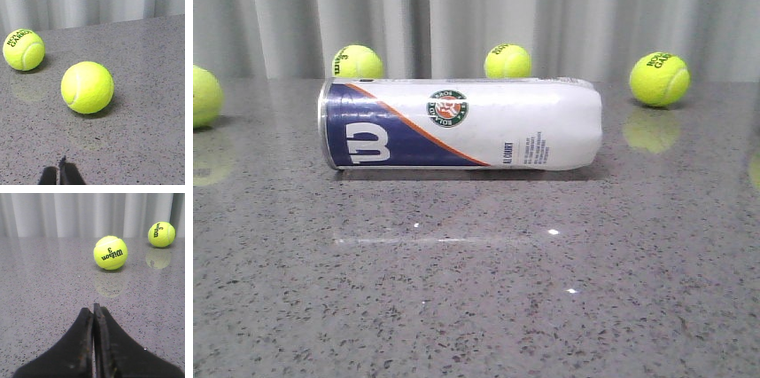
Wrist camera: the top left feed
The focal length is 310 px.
**Question:** How wide is the plain yellow-green ball at (x=87, y=88), so I know how far to open the claw (cm)? Roughly is fine.
**Answer:** 7 cm

